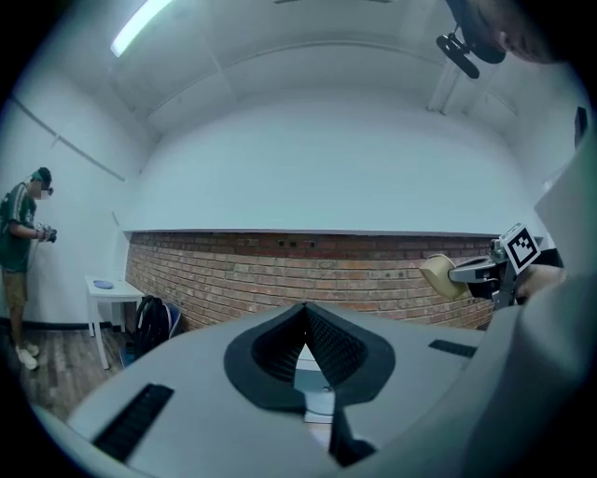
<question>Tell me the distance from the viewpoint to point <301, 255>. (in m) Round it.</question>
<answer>0.84 meters</answer>
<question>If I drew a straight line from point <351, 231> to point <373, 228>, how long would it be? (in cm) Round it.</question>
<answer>12 centimeters</answer>
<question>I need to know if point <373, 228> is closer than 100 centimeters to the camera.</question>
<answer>yes</answer>
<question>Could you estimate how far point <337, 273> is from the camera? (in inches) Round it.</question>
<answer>31 inches</answer>
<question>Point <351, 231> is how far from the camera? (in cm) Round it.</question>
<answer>71 centimeters</answer>
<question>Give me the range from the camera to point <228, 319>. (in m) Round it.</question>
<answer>0.80 meters</answer>
